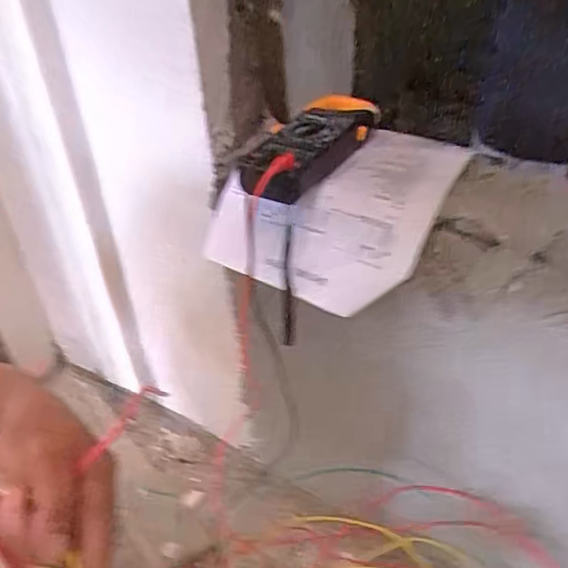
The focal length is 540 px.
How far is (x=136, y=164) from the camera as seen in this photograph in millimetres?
661

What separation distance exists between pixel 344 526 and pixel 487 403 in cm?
31.8

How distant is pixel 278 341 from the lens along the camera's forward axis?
61.2 centimetres

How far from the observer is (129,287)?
84.2 cm

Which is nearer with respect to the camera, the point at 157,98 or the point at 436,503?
the point at 157,98

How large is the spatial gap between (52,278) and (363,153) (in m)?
0.612

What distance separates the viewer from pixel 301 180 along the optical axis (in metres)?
0.492

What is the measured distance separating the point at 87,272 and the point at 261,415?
0.375 metres

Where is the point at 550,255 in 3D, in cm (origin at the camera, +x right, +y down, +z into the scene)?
(21.5, -2.2, 45.1)

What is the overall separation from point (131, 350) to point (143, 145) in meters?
0.418

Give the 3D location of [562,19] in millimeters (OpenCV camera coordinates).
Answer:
(293, -279, 604)

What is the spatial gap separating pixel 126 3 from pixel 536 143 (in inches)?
24.11

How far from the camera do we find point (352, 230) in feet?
1.654

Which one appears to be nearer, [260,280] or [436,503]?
[260,280]

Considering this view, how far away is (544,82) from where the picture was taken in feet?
2.321

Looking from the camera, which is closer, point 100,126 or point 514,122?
point 100,126

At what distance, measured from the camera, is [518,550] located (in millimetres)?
626

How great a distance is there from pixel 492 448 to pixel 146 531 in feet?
1.656

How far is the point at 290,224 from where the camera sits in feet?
1.727

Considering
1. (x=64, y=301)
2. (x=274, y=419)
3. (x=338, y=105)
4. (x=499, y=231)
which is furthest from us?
(x=64, y=301)

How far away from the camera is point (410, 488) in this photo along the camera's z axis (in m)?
0.683

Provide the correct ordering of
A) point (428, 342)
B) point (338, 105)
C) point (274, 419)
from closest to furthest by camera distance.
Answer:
1. point (428, 342)
2. point (338, 105)
3. point (274, 419)

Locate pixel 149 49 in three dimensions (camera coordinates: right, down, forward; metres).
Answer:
(-0.123, -0.214, 0.502)
